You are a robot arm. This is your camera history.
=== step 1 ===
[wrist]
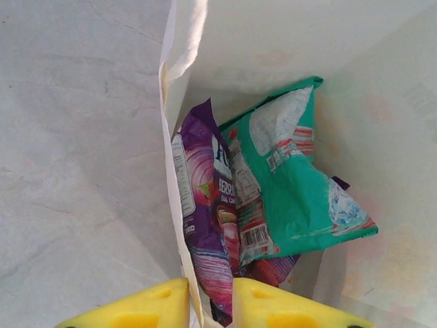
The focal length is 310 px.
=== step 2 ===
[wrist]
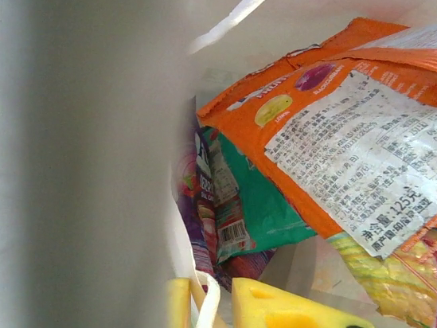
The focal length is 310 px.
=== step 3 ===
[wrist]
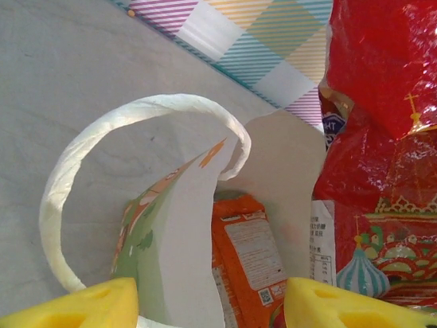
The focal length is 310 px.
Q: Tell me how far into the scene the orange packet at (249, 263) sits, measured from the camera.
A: About 27.1 centimetres
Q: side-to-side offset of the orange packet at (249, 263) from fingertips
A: Right: 3.5 centimetres
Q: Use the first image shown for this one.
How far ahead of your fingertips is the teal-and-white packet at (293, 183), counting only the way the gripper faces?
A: About 14.0 centimetres
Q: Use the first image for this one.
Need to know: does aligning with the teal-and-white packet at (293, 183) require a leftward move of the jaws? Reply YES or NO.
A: NO
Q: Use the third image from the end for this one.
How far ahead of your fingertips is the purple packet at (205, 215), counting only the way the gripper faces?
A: About 11.4 centimetres
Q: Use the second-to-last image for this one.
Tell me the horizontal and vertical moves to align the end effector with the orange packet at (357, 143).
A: Right: 4.9 centimetres, up: 3.6 centimetres
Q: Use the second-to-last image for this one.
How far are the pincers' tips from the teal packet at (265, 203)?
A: About 17.4 centimetres
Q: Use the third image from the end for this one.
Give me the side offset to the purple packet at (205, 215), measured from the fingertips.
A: Left: 0.3 centimetres
